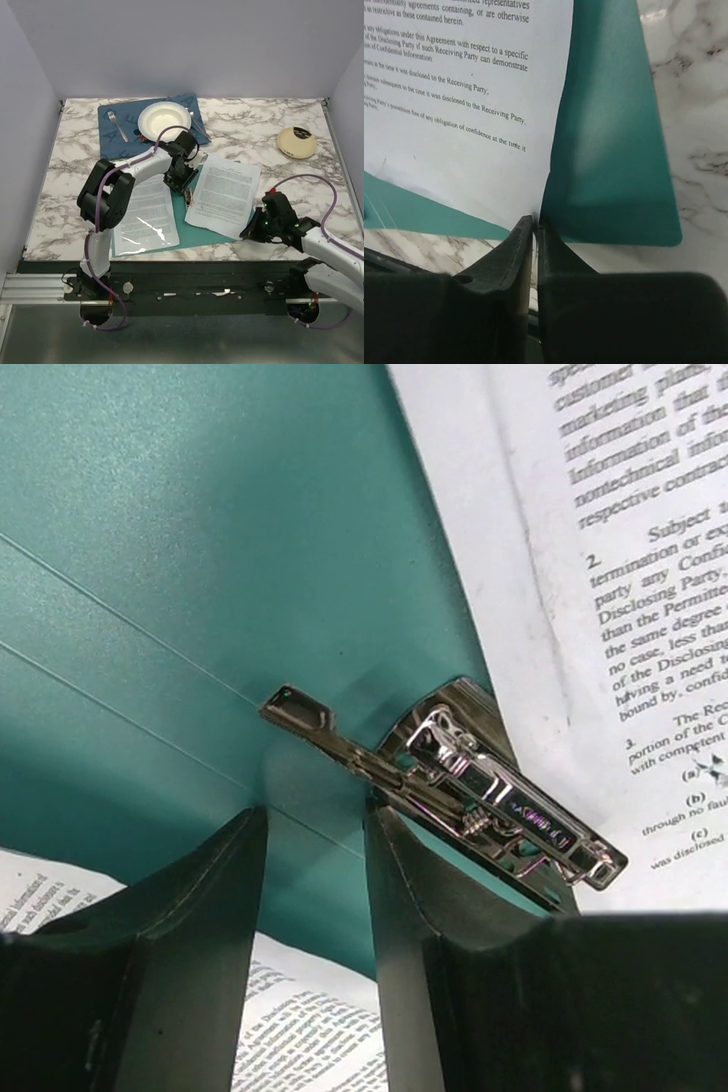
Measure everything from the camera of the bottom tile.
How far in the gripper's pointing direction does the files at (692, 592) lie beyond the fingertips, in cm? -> About 2.0 cm, forward only.
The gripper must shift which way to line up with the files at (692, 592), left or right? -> My answer: right.
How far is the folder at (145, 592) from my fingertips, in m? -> It measures 0.064 m.
